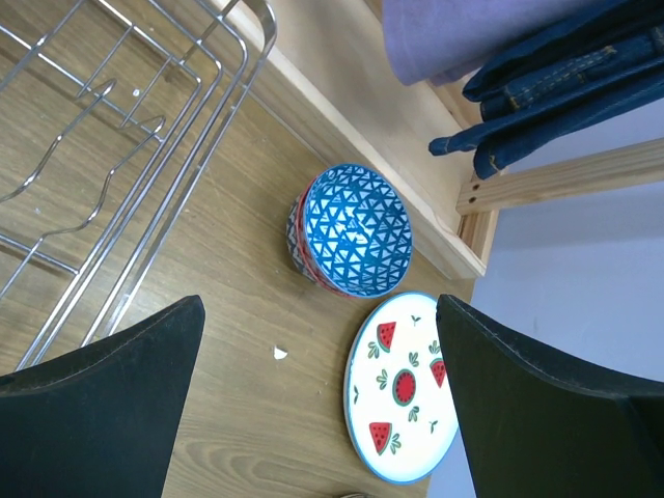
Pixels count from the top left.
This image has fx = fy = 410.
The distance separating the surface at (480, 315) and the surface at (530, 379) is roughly 4 centimeters.
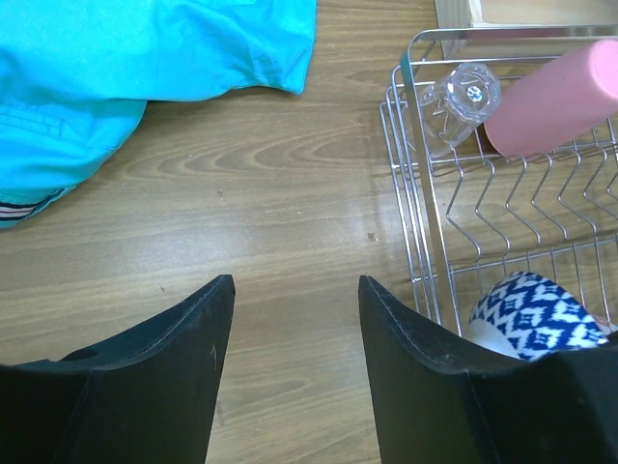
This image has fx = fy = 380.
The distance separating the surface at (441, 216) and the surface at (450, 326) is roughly 16 centimeters.
